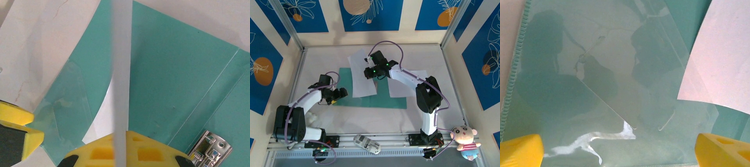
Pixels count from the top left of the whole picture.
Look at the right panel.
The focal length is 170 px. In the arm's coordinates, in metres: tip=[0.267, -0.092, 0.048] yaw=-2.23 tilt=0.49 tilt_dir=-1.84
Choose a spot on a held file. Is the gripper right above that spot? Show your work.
Held file: pixel (602, 92)
Going straight down, the gripper lands at: (597, 116)
Gap right in the picture ≈ 0.005 m
Gap up in the picture ≈ 0.018 m
Picture right, in the arm's axes = (cos(yaw), sin(yaw)) = (cos(-2.23), sin(-2.23)) = (-0.612, -0.790)
Picture up, in the arm's axes = (-sin(yaw), cos(yaw)) = (0.790, -0.612)
Move = gap right × picture right + gap up × picture up = 0.005 × (-0.612, -0.790) + 0.018 × (0.790, -0.612) = (0.011, -0.015) m
New position = tip + move = (0.267, -0.092) + (0.011, -0.015) = (0.278, -0.107) m
Length of the move = √(0.011² + (-0.015)²) = 0.019 m
Lined up (within 0.02 m)? 0.019 < 0.02, so yes
